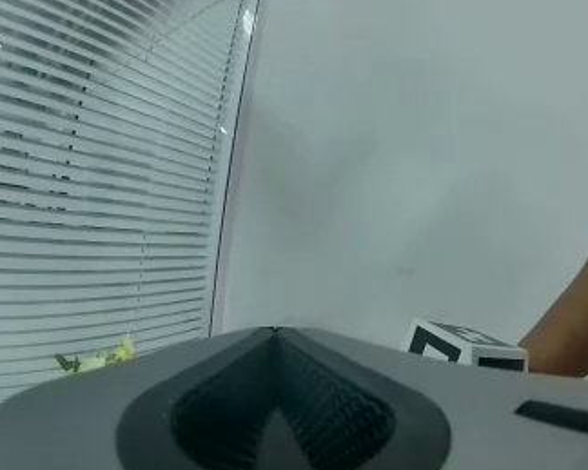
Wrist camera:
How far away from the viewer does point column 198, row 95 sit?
About 50.6 cm.
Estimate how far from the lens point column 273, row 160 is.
Its depth is about 58.6 cm.
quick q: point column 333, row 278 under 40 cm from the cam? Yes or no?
no
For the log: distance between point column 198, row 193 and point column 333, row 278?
Close to 32.8 cm.
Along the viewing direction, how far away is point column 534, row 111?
Depth: 41.4 cm.
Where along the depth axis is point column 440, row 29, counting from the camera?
The depth is 46.2 cm.
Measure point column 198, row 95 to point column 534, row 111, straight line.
70.1 cm or so.
